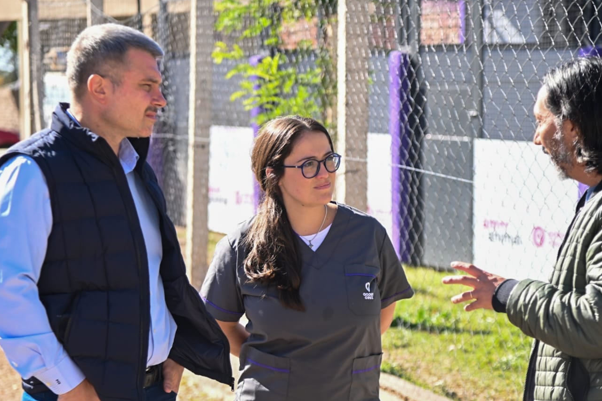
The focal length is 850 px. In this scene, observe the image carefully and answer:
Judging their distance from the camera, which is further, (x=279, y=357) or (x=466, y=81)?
(x=466, y=81)

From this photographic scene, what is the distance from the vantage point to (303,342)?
8.91 feet

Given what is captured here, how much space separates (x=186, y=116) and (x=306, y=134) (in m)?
9.34

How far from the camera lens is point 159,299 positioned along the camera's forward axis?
104 inches

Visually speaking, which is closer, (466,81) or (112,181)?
(112,181)

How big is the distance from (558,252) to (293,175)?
2.87 feet

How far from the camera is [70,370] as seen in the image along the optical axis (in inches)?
91.3

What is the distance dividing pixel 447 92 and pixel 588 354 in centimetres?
626

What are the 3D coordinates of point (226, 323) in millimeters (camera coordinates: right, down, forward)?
(-257, 426, 2934)

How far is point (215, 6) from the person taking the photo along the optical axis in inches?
305

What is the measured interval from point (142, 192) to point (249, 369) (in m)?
0.68

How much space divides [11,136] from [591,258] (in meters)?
27.9

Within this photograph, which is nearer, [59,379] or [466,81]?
[59,379]

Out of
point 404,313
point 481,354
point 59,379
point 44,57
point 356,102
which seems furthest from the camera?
point 44,57

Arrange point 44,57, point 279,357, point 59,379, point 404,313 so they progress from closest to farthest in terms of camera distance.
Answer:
point 59,379
point 279,357
point 404,313
point 44,57

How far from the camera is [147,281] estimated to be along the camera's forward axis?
2497 mm

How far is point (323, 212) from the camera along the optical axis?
113 inches

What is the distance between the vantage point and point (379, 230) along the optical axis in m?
2.90

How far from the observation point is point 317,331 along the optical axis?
2698 mm

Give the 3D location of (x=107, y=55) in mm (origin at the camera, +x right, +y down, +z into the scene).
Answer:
(-561, -420, 2469)

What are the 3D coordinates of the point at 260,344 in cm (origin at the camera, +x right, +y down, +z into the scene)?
(-13, 47, 278)

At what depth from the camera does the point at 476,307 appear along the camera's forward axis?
2.46 m

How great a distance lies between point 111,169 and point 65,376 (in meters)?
0.60
